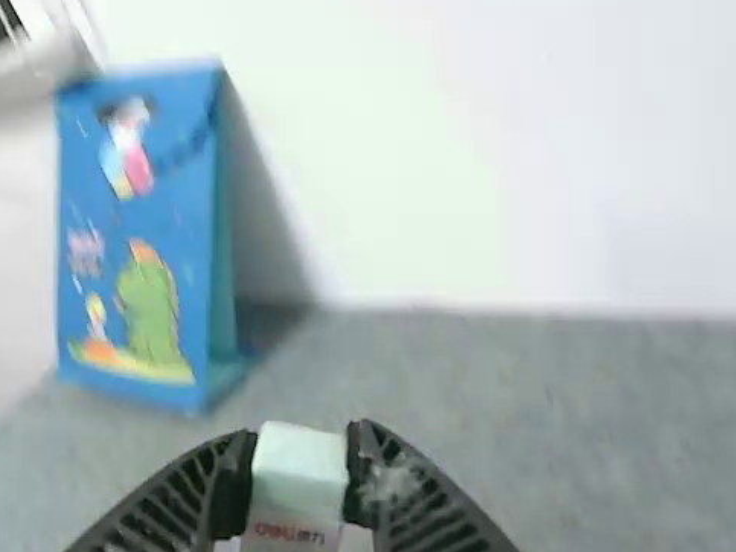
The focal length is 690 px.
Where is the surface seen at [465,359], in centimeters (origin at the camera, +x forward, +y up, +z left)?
(49.4, -6.0, -7.0)

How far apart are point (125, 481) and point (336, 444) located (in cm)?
43.1

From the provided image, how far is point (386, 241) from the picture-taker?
55.0 centimetres

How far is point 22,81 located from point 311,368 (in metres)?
0.35

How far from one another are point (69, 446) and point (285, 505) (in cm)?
50.9

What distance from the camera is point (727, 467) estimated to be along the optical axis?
1.183 ft

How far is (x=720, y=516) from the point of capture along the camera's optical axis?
13.37 inches

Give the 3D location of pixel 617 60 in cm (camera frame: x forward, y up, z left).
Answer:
(39.9, 12.0, -13.9)

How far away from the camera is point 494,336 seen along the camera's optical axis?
0.51 metres

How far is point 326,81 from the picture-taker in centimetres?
49.1

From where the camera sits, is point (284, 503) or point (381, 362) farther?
point (381, 362)

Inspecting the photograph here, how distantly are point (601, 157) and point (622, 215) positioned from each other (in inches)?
1.66

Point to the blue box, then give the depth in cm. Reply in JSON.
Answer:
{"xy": [150, 235], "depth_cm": 55.4}

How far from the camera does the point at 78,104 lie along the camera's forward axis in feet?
1.91

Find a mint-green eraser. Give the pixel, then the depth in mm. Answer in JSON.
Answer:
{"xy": [294, 482], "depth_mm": 113}

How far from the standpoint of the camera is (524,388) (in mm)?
452

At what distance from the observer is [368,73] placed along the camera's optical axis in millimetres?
473

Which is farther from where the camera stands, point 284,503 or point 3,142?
point 3,142

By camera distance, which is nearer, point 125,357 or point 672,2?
point 672,2
